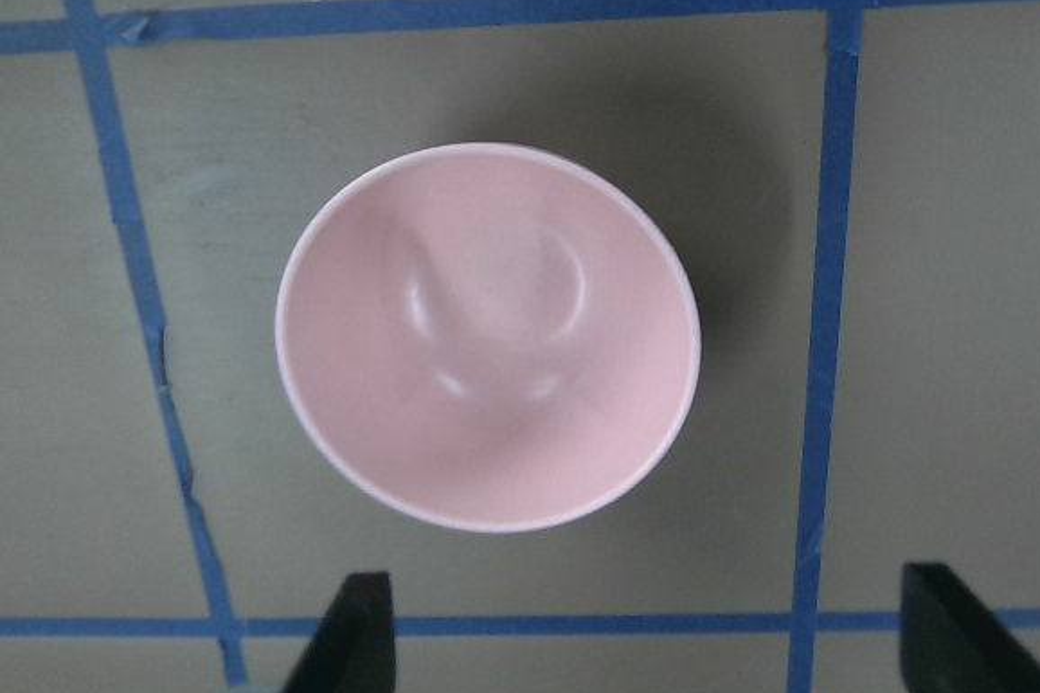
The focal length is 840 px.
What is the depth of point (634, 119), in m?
0.265
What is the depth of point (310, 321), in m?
0.247
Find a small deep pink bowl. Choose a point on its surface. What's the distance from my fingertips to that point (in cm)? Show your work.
Where the fingertips would meet: at (641, 586), depth ≈ 16.0 cm
Small deep pink bowl: at (490, 323), depth ≈ 29.1 cm
Ahead = object depth − fingertip depth = 29.1 − 16.0 = 13.1 cm
Right of the fingertips ≈ -4.3 cm
Down from the fingertips ≈ -4.5 cm
Distance = √(ahead² + right² + down²) = √(13.1² + (-4.3)² + (-4.5)²) = 14.5 cm
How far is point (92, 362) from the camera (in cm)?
30.4
